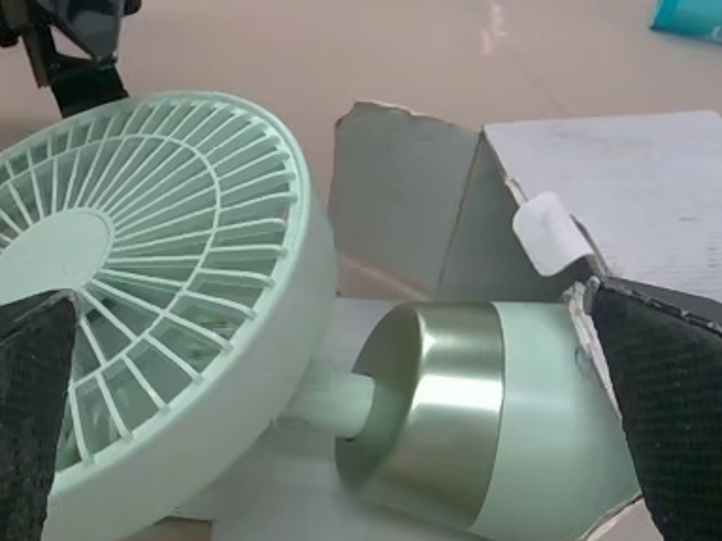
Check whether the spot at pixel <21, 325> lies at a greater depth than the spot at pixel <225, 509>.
No.
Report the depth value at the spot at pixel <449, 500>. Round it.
19 centimetres.
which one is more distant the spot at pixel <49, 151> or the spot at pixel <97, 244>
The spot at pixel <49, 151>.
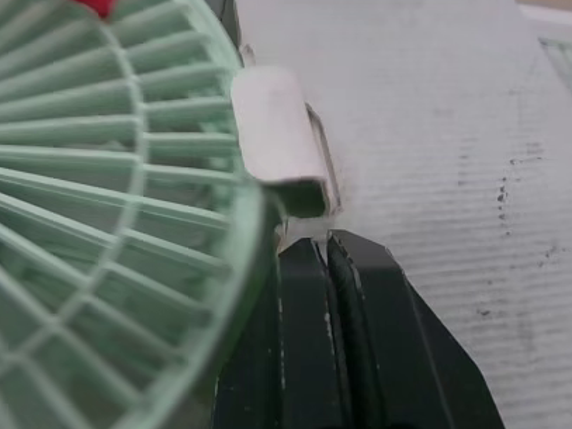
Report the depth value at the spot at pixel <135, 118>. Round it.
11 centimetres.
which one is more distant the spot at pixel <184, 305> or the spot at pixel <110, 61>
The spot at pixel <110, 61>.
